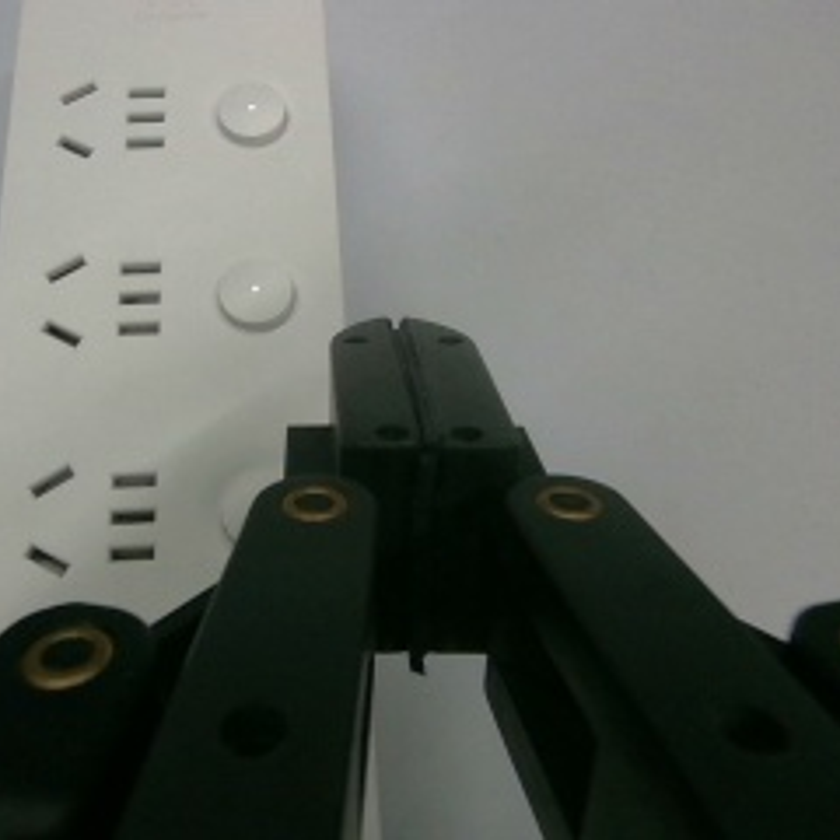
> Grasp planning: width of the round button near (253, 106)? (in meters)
0.014 m
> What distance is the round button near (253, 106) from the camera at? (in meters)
0.163 m
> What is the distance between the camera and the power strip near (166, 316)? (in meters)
0.148 m
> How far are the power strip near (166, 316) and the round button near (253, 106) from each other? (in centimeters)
5.2 cm
